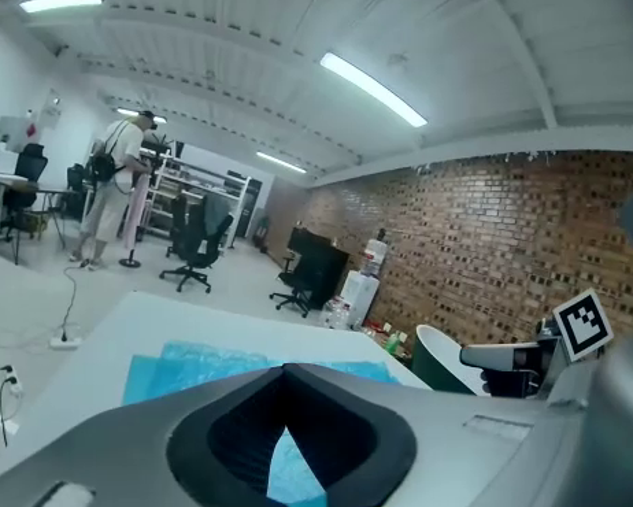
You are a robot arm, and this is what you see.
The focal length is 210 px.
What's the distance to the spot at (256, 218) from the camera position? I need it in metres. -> The camera is 5.44 m from the spot at (256, 218).
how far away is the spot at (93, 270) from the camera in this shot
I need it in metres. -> That's 1.42 m.
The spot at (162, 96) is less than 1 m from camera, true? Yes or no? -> No
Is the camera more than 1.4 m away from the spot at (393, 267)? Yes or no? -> Yes
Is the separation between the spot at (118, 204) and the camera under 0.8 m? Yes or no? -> No
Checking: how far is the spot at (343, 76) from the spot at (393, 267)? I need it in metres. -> 2.10 m
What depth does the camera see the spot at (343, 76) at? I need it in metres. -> It's 1.47 m away.
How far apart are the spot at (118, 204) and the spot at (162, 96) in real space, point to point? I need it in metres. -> Estimated: 2.98 m.
